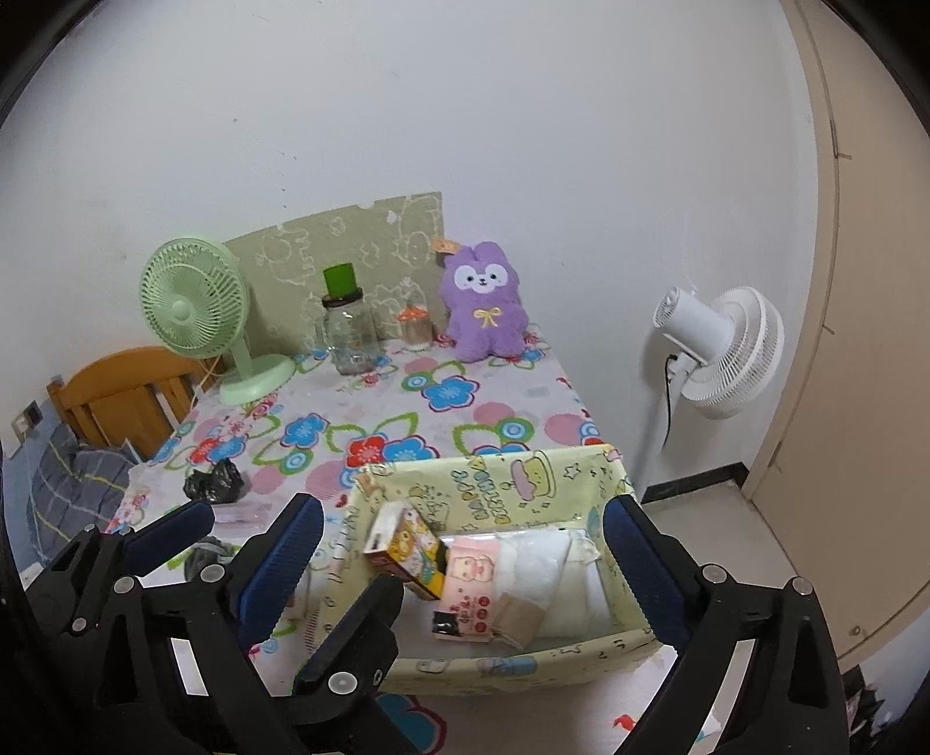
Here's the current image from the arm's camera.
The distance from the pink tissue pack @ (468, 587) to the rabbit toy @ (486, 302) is 0.45 m.
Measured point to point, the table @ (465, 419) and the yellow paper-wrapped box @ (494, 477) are 0.21 m apart.
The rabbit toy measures 0.13 m across.
